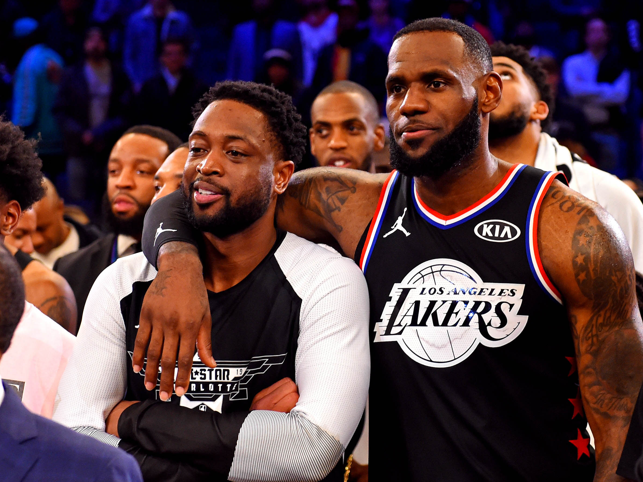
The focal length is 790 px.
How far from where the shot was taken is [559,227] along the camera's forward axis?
246 centimetres

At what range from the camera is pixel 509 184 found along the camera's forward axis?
2.63 metres

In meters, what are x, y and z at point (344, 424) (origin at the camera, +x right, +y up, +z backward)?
(0.07, -0.52, -2.24)

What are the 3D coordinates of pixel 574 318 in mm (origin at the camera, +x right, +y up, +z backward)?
(774, -238, -2432)

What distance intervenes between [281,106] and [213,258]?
0.59 m

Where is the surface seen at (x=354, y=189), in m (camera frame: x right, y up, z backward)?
(0.12, 0.18, -2.82)

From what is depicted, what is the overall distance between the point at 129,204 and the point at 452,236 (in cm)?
259

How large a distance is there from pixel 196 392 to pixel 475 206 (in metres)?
1.08

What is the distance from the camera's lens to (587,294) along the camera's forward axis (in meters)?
2.37

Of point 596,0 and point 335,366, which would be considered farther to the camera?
point 596,0

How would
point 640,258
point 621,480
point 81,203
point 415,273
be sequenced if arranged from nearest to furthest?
point 621,480 → point 415,273 → point 640,258 → point 81,203

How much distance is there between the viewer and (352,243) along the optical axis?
2713 millimetres

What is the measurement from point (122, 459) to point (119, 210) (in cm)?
318

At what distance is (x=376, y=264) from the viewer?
2618 mm

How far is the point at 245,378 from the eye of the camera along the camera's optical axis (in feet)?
7.83

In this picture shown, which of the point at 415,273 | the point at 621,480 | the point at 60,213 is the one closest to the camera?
the point at 621,480

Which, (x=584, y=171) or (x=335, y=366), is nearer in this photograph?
(x=335, y=366)

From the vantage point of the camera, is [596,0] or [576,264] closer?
[576,264]

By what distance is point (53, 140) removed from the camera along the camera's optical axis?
339 inches

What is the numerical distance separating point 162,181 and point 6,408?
7.31ft

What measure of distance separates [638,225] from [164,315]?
273 centimetres

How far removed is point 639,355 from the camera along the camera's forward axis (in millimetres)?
2358

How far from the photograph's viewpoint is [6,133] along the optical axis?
283 cm
